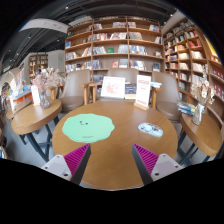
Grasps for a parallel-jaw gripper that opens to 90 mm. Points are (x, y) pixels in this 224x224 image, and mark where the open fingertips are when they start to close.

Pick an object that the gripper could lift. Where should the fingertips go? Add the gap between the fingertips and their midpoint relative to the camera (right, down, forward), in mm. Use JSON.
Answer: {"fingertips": [[148, 134], [153, 124]], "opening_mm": 85, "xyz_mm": [177, 79, 363]}

